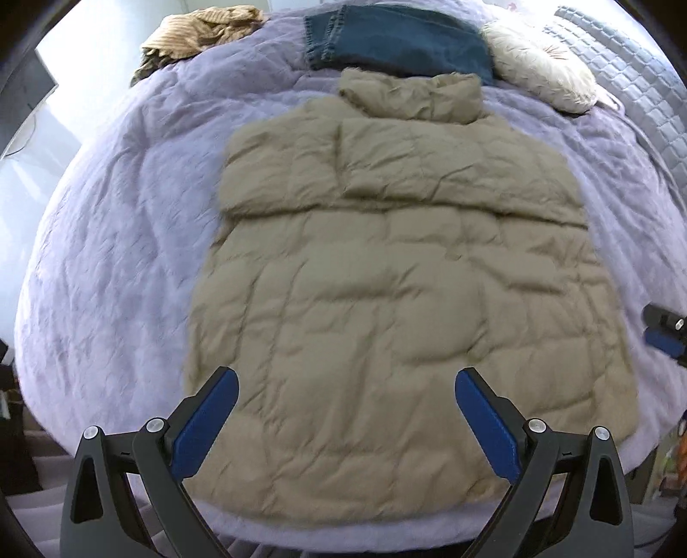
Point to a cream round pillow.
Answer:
(541, 69)

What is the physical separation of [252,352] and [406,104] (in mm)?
399

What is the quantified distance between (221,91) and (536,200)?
0.617 metres

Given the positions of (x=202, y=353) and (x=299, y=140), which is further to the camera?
(x=299, y=140)

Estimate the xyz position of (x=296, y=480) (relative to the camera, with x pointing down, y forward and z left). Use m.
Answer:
(0.155, 0.176, 0.040)

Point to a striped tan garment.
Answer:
(198, 34)

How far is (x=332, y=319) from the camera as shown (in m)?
0.228

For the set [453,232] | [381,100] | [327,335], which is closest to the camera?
[327,335]

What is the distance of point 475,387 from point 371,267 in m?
0.172

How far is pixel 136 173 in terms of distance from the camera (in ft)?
1.178

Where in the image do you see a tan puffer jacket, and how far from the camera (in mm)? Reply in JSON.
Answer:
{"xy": [399, 274], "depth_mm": 243}

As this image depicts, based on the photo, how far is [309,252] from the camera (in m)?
0.262

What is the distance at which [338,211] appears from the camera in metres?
0.281

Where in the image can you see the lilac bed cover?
[112,223]

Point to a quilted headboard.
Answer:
(635, 72)

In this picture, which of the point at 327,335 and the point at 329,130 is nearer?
the point at 327,335

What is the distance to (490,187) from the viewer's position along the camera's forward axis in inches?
10.92

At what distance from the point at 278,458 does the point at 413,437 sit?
11.2 cm

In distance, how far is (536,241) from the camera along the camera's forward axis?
10.48 inches

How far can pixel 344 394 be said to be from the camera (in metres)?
0.201

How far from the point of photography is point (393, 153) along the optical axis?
292mm

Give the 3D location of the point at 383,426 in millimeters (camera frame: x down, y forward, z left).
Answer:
(106, 189, -30)
